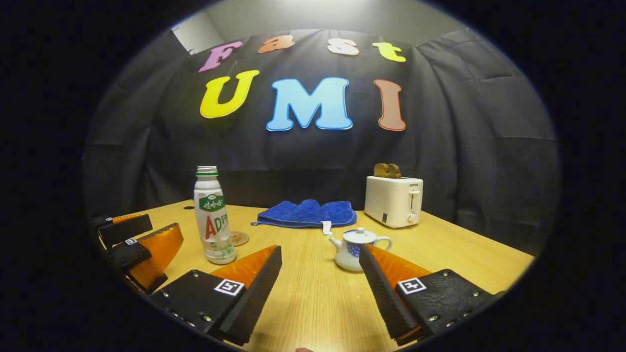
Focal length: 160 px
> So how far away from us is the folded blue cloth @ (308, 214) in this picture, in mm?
Around 464 mm.
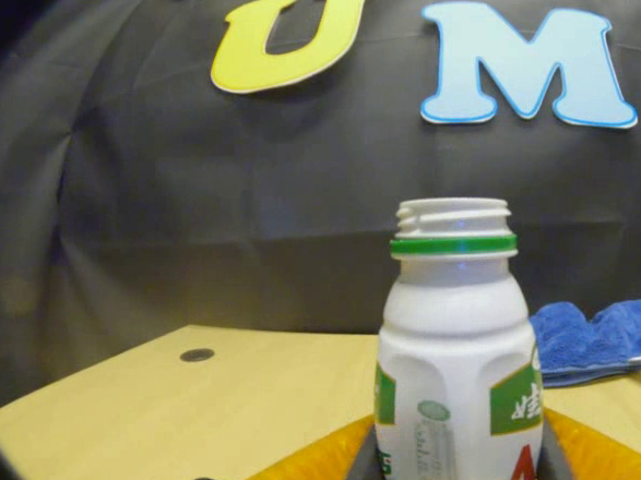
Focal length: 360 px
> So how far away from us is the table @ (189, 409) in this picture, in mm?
Around 344 mm.
